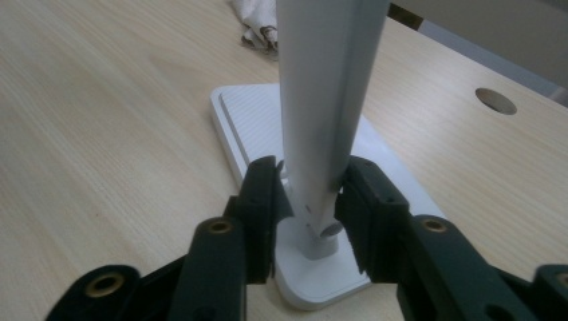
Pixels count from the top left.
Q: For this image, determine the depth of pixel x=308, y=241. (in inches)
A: around 5.8 in
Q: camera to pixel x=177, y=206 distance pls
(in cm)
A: around 17.6 cm
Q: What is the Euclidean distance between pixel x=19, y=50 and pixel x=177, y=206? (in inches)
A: around 8.1 in
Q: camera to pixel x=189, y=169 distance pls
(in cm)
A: around 19.6 cm
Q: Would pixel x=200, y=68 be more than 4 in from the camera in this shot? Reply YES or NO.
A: YES
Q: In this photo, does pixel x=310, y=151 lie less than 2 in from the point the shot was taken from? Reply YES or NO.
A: NO
